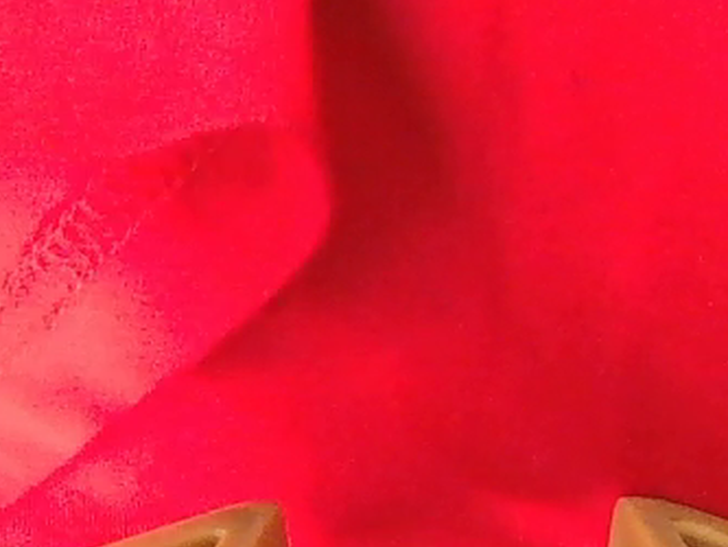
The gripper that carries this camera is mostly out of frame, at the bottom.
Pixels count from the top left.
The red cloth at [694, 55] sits 5.7 cm from the gripper's fingertips.
